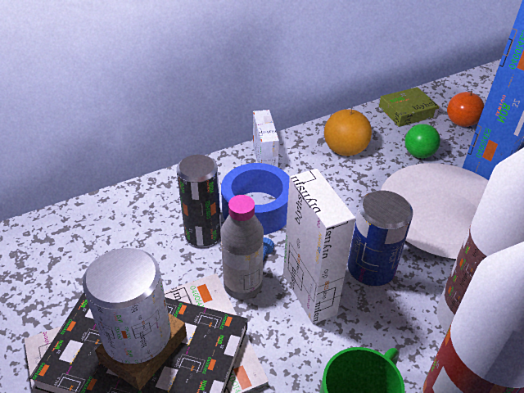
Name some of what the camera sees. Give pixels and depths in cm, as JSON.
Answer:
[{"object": "bottle", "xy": [242, 249], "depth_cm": 64.1}]

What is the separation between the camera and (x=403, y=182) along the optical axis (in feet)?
2.814

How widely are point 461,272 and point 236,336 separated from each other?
26.9cm

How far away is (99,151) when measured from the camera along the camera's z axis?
1.147 meters

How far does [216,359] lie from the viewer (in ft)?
2.012

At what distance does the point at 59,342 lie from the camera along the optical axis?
626 millimetres

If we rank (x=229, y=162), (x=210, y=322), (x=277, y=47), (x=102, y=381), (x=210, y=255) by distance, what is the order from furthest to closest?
(x=277, y=47) → (x=229, y=162) → (x=210, y=255) → (x=210, y=322) → (x=102, y=381)

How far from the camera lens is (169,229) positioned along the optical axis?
0.799m

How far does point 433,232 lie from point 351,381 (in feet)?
0.983

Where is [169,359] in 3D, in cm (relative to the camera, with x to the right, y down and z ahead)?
(-10.4, 18.4, 61.2)

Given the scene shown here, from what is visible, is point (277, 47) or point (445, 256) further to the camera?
point (277, 47)

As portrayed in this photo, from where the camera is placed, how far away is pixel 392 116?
99.4cm

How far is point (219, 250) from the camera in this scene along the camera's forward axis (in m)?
0.771

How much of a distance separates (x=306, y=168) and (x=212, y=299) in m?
0.302

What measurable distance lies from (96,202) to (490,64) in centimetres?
84.9

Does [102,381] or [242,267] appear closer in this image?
[102,381]

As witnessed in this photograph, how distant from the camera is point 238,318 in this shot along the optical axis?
2.142 feet

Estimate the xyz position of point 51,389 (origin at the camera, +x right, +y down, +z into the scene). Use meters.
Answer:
(-0.234, 0.214, 0.603)
